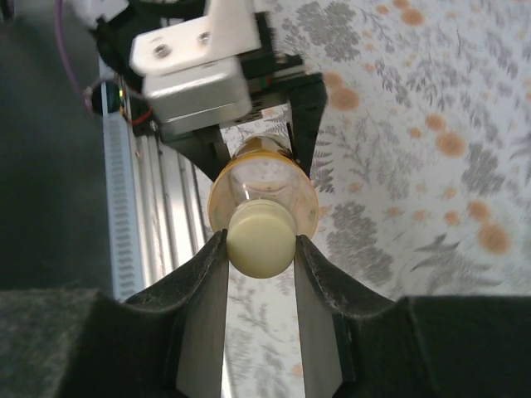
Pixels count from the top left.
Input: What's the along-axis gap between the gripper tips and the bottle @ column 262, row 199 in cm?
Output: 1.7 cm
Input: Distance of the white cap @ column 262, row 228 from the lens in cm?
Output: 13.6 cm
